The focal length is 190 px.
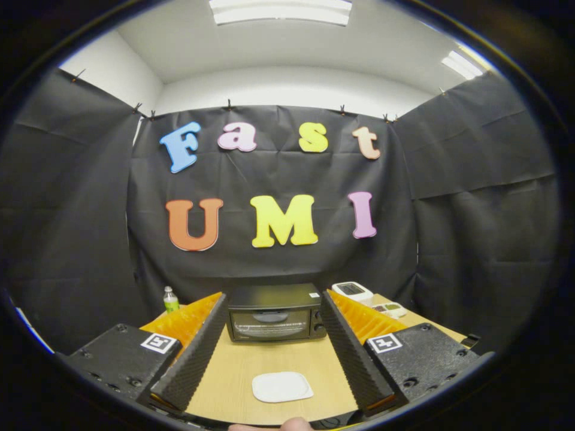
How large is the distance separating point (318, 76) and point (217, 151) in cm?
156.3

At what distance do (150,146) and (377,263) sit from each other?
1.636 meters

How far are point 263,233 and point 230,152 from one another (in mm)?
564

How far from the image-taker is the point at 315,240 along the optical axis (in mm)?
1015

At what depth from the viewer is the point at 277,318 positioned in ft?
1.659

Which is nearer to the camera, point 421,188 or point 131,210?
point 131,210

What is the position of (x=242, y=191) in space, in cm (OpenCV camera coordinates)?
(-23.9, -14.9, 99.9)

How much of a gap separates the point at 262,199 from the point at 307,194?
0.836 feet

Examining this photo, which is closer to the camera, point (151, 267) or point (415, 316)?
point (415, 316)

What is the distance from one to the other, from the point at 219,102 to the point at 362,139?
104.8cm

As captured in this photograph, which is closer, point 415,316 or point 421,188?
point 415,316

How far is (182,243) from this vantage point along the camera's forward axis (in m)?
0.871

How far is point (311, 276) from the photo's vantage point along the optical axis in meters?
0.966

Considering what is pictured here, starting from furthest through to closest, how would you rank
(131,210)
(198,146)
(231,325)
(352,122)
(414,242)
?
1. (352,122)
2. (414,242)
3. (198,146)
4. (131,210)
5. (231,325)

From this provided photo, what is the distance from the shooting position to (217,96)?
1401 mm

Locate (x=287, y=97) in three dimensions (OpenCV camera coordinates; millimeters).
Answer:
(16, -1237, 1435)

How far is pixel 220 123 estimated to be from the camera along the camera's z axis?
3.359 ft

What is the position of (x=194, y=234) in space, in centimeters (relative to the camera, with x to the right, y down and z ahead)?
(-47.0, 11.3, 89.8)

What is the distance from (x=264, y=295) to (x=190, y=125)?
1169 millimetres

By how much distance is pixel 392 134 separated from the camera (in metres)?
1.215

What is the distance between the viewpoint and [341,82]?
4.940 feet

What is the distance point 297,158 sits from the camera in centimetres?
108.6

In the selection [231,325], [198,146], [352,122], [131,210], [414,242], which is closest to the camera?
[231,325]
